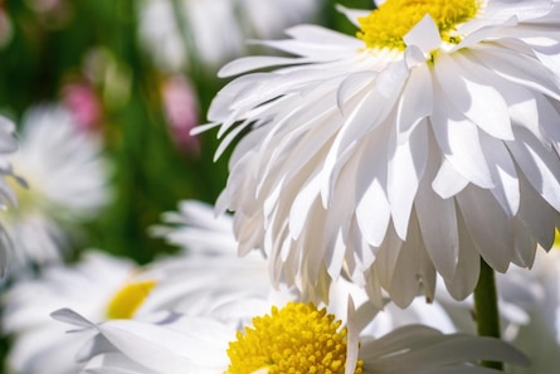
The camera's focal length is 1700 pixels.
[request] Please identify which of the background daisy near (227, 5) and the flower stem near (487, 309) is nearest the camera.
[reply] The flower stem.
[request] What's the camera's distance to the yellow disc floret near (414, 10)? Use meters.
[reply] About 0.176 metres.
